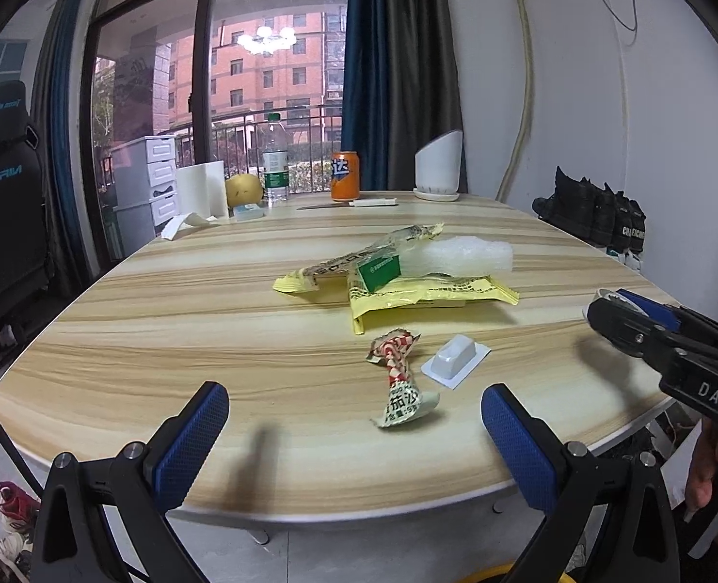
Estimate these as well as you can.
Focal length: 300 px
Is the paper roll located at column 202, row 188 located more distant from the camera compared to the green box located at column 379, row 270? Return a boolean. true
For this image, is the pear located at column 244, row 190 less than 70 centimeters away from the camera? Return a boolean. true
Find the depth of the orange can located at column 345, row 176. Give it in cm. Somewhere near 60.4 centimeters.
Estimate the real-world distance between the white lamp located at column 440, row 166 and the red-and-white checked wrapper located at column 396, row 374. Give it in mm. approx 618 millimeters
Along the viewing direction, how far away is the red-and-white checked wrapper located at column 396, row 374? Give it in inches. Depth: 5.1 inches.
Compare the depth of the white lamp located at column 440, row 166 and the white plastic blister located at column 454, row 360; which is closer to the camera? The white plastic blister is nearer.
